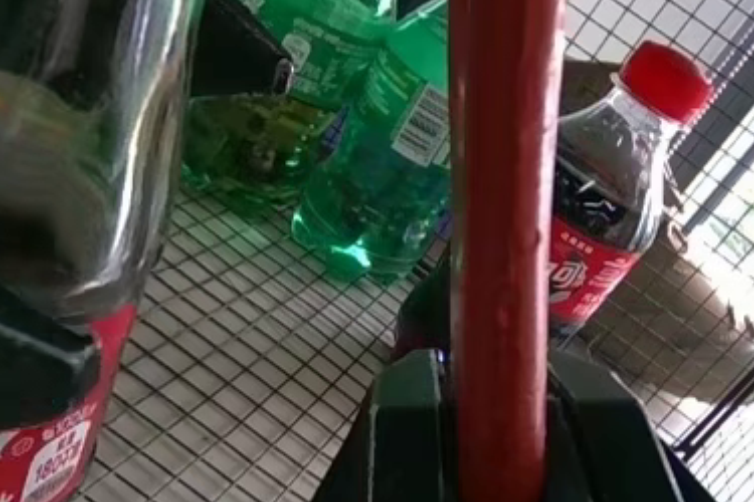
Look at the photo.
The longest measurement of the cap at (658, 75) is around 2.8 centimetres.
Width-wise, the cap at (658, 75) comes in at 1.9 centimetres.
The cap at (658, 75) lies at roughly 24.9 centimetres from the camera.
